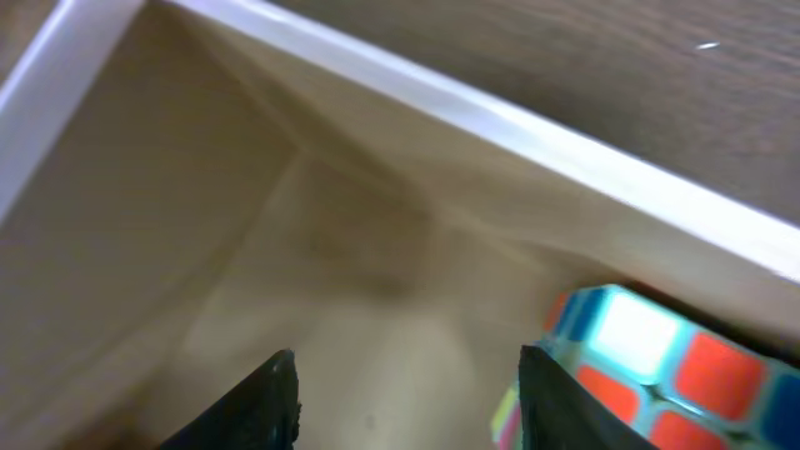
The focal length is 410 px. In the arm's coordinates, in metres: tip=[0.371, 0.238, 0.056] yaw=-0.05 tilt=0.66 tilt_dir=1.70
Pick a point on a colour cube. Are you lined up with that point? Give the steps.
Colour cube: at (704, 395)
Going straight down, the gripper lands at: (420, 350)
Offset right in the picture ~ 0.068 m
Offset up in the picture ~ -0.005 m
Picture right, in the arm's axes = (cos(yaw), sin(yaw)) = (cos(-0.05), sin(-0.05)) = (0.999, -0.050)
Picture up, in the arm's axes = (-sin(yaw), cos(yaw)) = (0.050, 0.999)
Move = offset right * picture right + offset up * picture up = 0.068 * (0.999, -0.050) + (-0.005) * (0.050, 0.999) = (0.068, -0.008) m
Goal = tip + move = (0.371, 0.238) + (0.068, -0.008) = (0.439, 0.230) m
Distance to move = sqrt(0.068**2 + (-0.008)**2) = 0.068 m
Lined up (within 0.02 m)? 0.068 >= 0.02, so no
